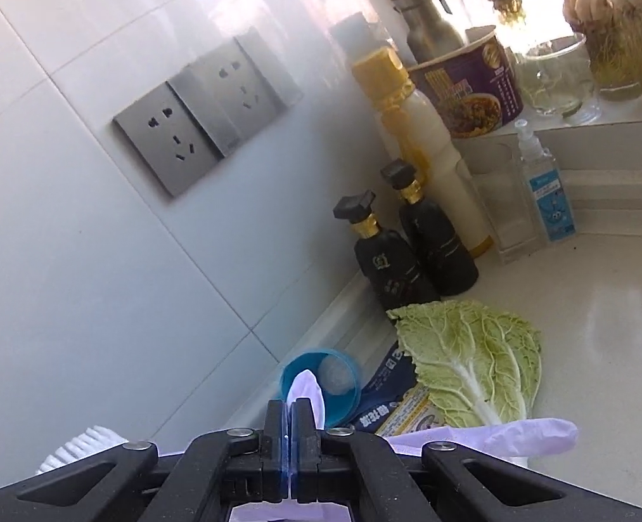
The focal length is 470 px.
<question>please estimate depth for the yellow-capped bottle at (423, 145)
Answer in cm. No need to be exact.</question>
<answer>Close to 44 cm.</answer>
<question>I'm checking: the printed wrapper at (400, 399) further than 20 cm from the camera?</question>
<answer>Yes</answer>
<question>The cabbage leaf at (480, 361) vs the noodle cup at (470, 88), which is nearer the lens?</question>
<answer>the cabbage leaf</answer>
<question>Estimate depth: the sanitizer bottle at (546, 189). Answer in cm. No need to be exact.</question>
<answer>42 cm, roughly.</answer>
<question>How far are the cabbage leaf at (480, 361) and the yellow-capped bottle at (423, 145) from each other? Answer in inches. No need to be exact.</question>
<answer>My estimate is 8 in.</answer>
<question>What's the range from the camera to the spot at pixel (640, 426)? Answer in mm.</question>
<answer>258 mm or so.</answer>
